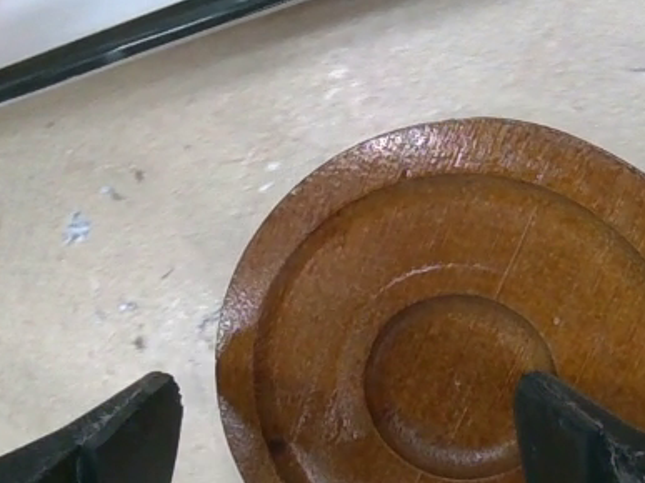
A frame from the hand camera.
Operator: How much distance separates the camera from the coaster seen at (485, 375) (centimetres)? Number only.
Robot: 15
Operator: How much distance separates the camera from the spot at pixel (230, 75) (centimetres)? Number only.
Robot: 16
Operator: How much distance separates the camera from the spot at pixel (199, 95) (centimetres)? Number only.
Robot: 17
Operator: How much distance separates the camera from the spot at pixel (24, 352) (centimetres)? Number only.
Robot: 19
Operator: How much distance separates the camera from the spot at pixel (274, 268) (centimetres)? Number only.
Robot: 16
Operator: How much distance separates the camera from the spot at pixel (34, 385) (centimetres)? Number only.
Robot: 19
